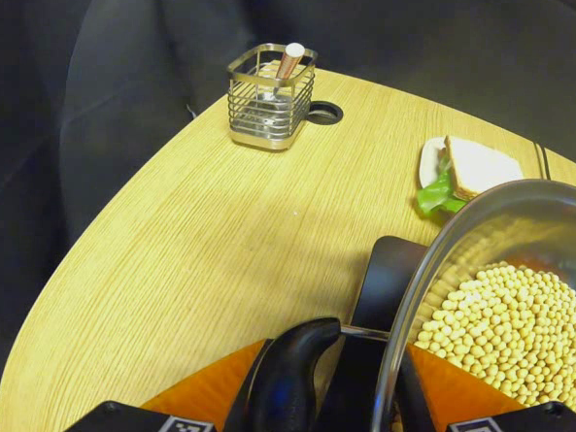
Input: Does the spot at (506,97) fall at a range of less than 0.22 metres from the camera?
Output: nope
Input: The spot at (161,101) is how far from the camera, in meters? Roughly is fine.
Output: 0.79
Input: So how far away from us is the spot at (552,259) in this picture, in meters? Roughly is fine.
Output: 0.18
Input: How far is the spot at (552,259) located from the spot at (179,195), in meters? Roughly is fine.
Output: 0.40
